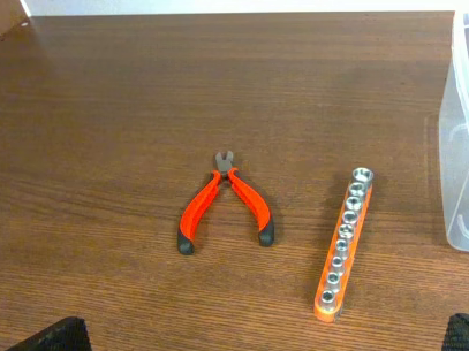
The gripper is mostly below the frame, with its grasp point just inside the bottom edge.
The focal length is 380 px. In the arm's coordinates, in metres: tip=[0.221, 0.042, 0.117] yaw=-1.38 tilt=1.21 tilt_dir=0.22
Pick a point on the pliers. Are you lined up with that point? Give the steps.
Pliers: at (226, 173)
Going straight down, the gripper lands: below the image
Offset right in the image ≈ -0.045 m
Offset up in the image ≈ 0.197 m
Image right, in the arm's axes = (cos(yaw), sin(yaw)) = (cos(-1.38), sin(-1.38)) = (0.190, -0.982)
Image up, in the arm's axes = (-sin(yaw), cos(yaw)) = (0.982, 0.190)
Move = offset right × image right + offset up × image up = -0.045 × (0.190, -0.982) + 0.197 × (0.982, 0.190) = (0.185, 0.082) m
Target = tip + move = (0.221, 0.042) + (0.185, 0.082) = (0.406, 0.124) m
Length of the move = √(0.185² + 0.082²) = 0.202 m
Lined up (within 0.02 m)? 0.202 ≥ 0.02, so no
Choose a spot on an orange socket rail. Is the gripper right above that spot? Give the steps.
Orange socket rail: at (328, 306)
Going straight down, the gripper lands: below the image
Offset right in the image ≈ 0.029 m
Offset up in the image ≈ 0.069 m
Image right, in the arm's axes = (cos(yaw), sin(yaw)) = (cos(-1.38), sin(-1.38)) = (0.190, -0.982)
Image up, in the arm's axes = (-sin(yaw), cos(yaw)) = (0.982, 0.190)
Move = offset right × image right + offset up × image up = 0.029 × (0.190, -0.982) + 0.069 × (0.982, 0.190) = (0.073, -0.015) m
Target = tip + move = (0.221, 0.042) + (0.073, -0.015) = (0.294, 0.027) m
Length of the move = √(0.073² + (-0.015)²) = 0.075 m
Lined up (within 0.02 m)? 0.075 ≥ 0.02, so no
